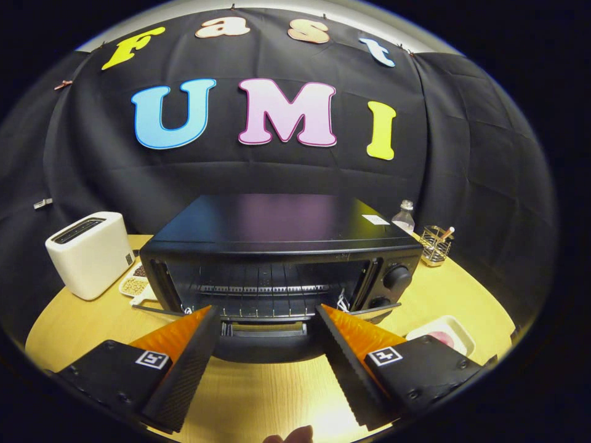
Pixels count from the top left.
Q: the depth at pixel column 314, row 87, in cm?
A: around 60.1 cm
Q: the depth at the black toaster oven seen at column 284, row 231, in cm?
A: around 23.1 cm
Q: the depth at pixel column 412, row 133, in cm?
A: around 78.3 cm
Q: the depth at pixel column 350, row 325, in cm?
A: around 10.9 cm
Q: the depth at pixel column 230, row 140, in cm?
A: around 61.5 cm
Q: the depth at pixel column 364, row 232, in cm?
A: around 24.2 cm
